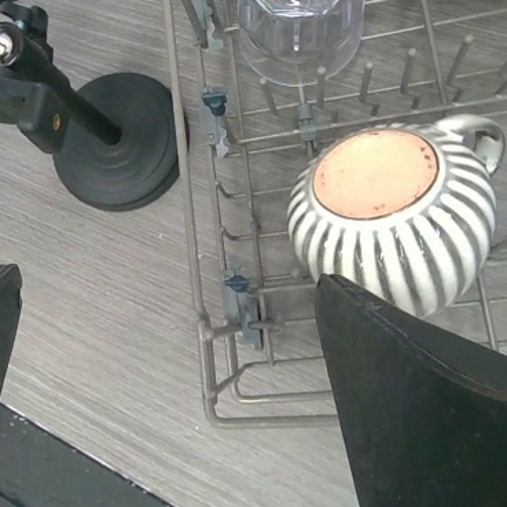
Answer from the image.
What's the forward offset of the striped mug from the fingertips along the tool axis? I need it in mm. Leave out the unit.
74

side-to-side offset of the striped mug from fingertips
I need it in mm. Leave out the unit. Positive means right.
+101

